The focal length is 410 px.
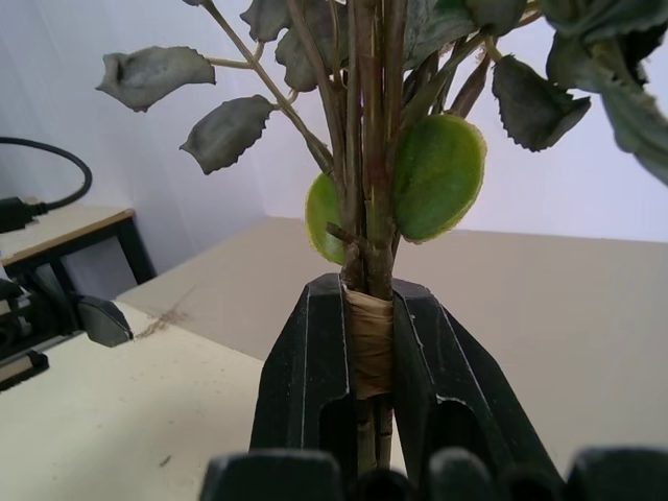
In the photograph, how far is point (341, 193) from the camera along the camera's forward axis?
0.09 metres

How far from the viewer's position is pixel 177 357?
51.8 centimetres

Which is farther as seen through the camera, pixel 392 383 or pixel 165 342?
pixel 165 342

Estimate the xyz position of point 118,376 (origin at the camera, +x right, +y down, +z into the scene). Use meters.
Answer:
(-0.260, 0.158, 0.504)

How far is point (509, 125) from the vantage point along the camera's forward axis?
98 mm

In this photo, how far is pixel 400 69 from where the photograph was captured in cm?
8.2

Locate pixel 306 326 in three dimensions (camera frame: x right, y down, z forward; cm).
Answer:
(-0.4, 1.4, 7.4)

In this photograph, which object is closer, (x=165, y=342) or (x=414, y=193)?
(x=414, y=193)

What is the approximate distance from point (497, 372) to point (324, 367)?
0.03 meters

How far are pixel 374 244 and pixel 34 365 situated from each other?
24.0 centimetres

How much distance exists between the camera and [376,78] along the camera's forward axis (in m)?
0.08

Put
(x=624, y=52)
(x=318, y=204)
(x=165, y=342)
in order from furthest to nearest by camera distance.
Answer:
(x=165, y=342)
(x=318, y=204)
(x=624, y=52)

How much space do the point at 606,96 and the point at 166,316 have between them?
2.089 ft

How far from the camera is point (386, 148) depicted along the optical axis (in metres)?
0.09

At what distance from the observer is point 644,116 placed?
0.08m

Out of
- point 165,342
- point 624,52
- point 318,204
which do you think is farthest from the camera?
point 165,342

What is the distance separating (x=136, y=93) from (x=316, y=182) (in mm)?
55

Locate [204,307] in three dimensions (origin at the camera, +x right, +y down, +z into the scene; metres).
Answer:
(-0.191, 0.090, 0.627)

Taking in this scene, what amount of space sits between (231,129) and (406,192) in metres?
0.05

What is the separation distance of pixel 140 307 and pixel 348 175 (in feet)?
2.20

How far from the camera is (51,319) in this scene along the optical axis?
0.24 m

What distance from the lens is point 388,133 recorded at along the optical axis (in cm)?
8.6
